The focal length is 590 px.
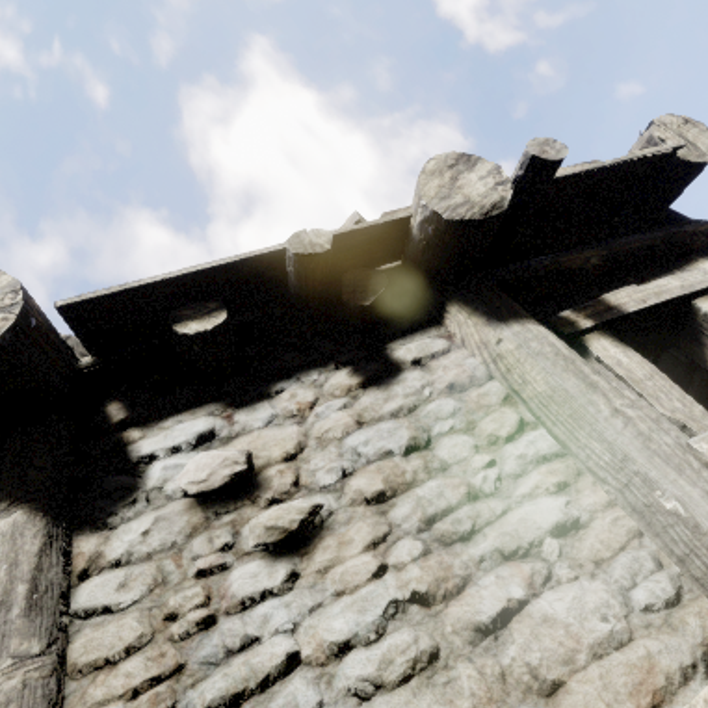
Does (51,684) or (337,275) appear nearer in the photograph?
(51,684)

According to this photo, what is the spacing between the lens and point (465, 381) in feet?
10.4

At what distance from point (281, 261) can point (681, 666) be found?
2.67 m

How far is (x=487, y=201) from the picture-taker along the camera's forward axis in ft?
10.7

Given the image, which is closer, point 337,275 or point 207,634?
point 207,634

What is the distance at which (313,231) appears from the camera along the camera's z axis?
10.7ft

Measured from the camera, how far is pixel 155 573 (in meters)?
2.49

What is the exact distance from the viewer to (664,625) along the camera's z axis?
79.0 inches

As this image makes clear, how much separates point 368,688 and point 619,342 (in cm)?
242

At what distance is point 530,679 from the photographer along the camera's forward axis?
1.94 meters

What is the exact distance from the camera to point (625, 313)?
3.58 metres

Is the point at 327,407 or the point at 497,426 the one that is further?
the point at 327,407

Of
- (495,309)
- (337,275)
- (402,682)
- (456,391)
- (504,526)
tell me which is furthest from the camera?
(337,275)

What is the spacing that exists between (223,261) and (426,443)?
1455mm

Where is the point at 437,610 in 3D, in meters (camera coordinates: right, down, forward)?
(0.32, 0.93, 2.19)

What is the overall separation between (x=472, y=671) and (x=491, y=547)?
0.50 metres

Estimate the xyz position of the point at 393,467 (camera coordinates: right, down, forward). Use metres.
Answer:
(0.19, 0.52, 2.78)

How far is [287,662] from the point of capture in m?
2.11

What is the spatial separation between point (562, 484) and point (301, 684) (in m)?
1.30

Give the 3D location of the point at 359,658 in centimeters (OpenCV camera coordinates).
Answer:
(3, 104, 209)

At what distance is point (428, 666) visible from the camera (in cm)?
203

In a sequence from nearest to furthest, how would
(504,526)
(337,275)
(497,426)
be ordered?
(504,526)
(497,426)
(337,275)
